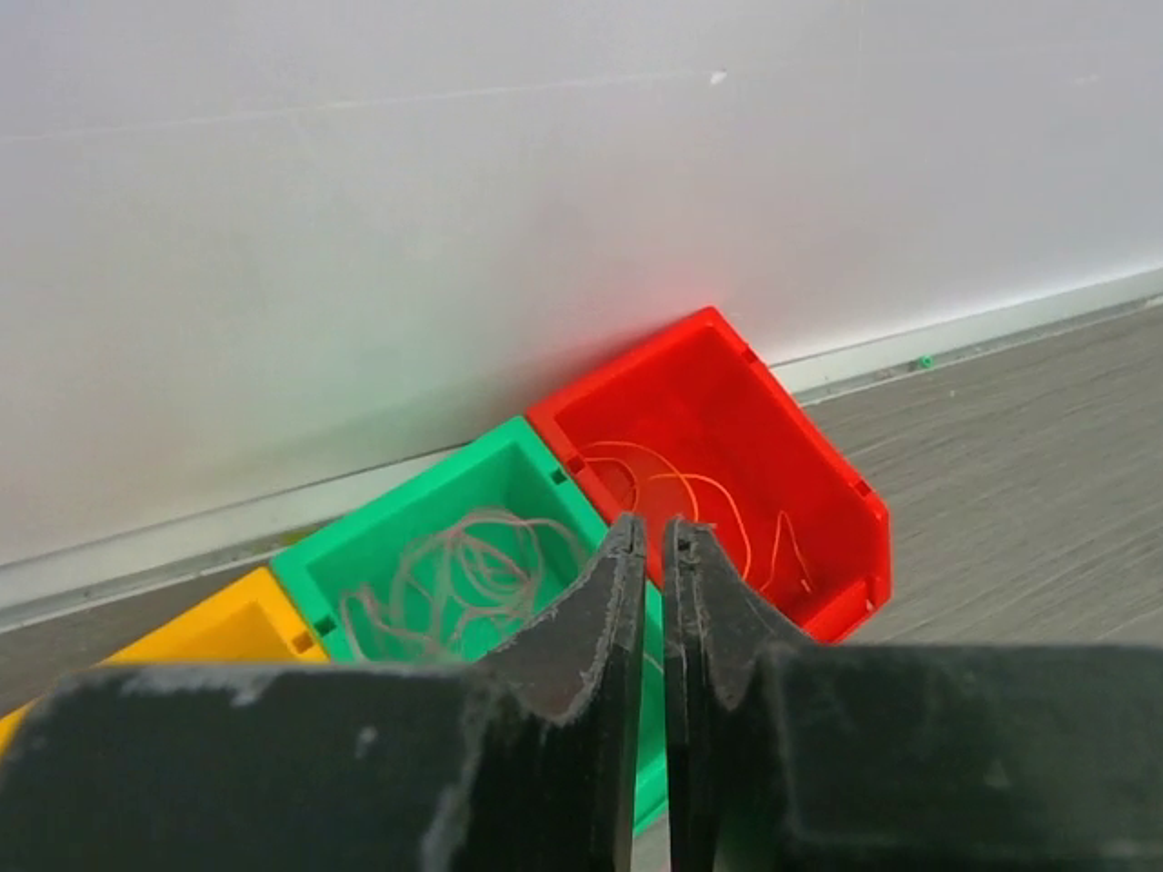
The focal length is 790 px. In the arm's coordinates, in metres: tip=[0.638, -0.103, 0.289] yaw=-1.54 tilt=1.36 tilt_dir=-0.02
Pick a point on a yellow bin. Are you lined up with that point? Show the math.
Yellow bin: at (244, 625)
Spot straight below the gripper: (536, 729)
Error right in the picture ≈ -0.121 m
Error up in the picture ≈ 0.025 m
Picture right, in the arm's axes = (cos(yaw), sin(yaw)) = (cos(-1.54), sin(-1.54)) = (0.031, -1.000)
Picture up, in the arm's axes = (-sin(yaw), cos(yaw)) = (1.000, 0.031)
Move = error right * picture right + error up * picture up = -0.121 * (0.031, -1.000) + 0.025 * (1.000, 0.031) = (0.021, 0.122) m
Target = tip + move = (0.638, -0.103) + (0.021, 0.122) = (0.659, 0.019) m
Distance to move = sqrt(0.021^2 + 0.122^2) = 0.124 m
Lined up (within 0.02 m)? 0.124 >= 0.02, so no
